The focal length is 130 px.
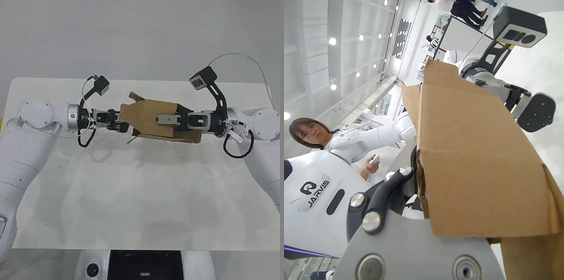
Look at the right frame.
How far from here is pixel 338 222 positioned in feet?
1.095

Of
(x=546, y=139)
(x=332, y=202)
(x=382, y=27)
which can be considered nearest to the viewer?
(x=546, y=139)

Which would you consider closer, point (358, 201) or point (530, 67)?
point (358, 201)

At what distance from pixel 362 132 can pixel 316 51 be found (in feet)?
15.176

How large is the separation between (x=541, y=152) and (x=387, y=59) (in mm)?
7139

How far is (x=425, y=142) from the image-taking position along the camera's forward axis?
0.073m

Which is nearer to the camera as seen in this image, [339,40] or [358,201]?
[358,201]

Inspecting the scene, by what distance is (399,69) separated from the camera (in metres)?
5.797

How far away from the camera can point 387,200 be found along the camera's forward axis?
0.069 meters

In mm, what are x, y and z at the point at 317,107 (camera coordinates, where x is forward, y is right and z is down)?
(4054, -3614, -1109)

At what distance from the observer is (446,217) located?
5.6 cm

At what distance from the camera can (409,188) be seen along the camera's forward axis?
3.27 inches

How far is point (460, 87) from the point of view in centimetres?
11.7

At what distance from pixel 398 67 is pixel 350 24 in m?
2.506

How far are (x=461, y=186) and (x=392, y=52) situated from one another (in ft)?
23.532

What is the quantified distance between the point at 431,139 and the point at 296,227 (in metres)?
0.414

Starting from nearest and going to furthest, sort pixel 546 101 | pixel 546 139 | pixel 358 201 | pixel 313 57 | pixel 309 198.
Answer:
pixel 358 201 → pixel 546 101 → pixel 546 139 → pixel 309 198 → pixel 313 57

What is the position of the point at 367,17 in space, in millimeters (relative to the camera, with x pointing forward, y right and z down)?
(4010, -2049, -4400)

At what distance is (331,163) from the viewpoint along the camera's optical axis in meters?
0.391

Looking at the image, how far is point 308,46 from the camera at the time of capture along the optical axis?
296.4cm

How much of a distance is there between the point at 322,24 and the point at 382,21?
2609 millimetres

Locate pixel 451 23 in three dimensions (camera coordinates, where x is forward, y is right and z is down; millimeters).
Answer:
(1202, 287, -1246)

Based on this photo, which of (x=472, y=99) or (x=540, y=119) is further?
(x=540, y=119)
